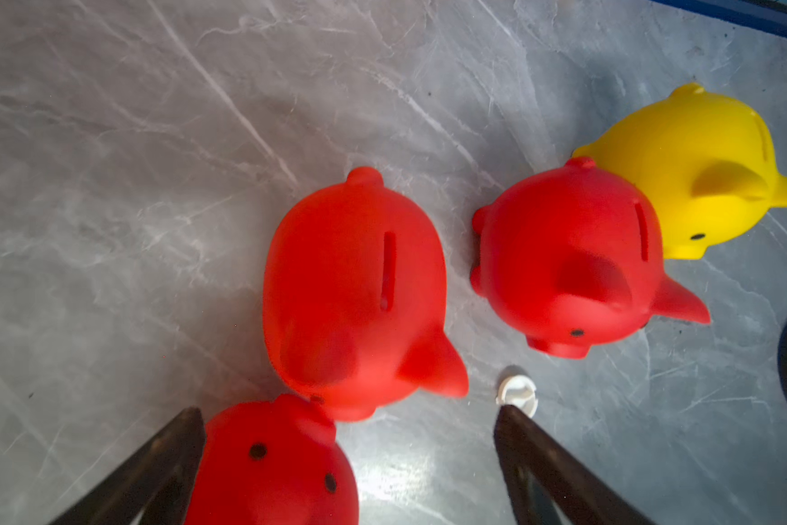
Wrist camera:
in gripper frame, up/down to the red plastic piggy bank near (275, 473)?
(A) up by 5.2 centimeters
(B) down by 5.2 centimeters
B
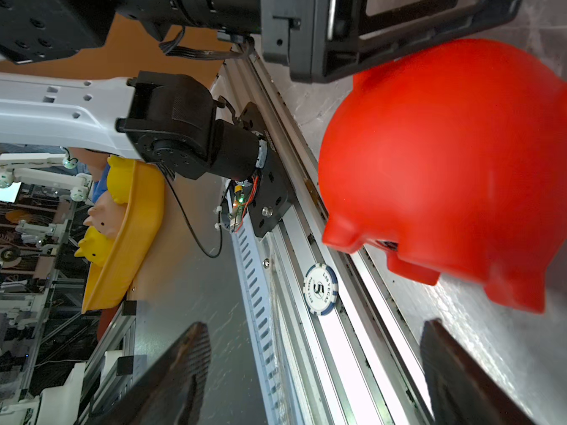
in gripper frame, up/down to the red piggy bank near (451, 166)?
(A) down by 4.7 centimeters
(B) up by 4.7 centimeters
B
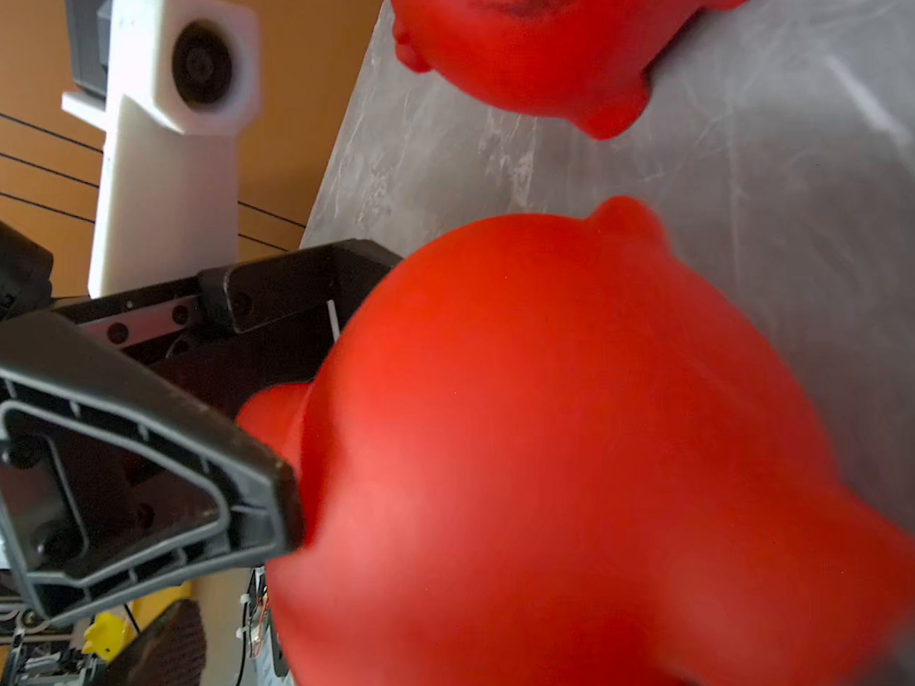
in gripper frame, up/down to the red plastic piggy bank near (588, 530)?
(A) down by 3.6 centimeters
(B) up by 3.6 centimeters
B
